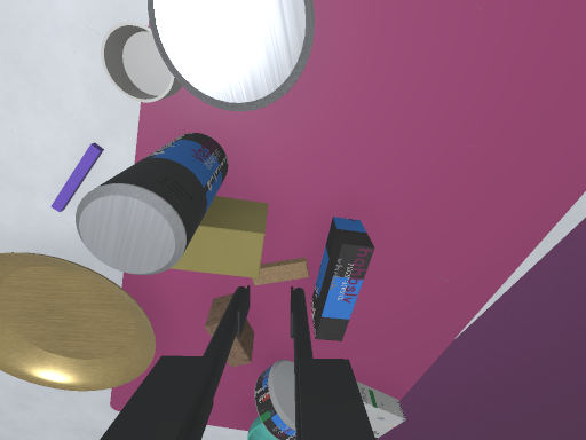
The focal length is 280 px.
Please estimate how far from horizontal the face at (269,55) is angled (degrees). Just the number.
0
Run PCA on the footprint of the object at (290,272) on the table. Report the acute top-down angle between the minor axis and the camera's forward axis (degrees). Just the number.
10
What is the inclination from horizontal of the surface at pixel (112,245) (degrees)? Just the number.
0
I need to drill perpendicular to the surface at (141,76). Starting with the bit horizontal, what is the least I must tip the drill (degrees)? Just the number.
90
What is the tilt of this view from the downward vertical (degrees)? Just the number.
28
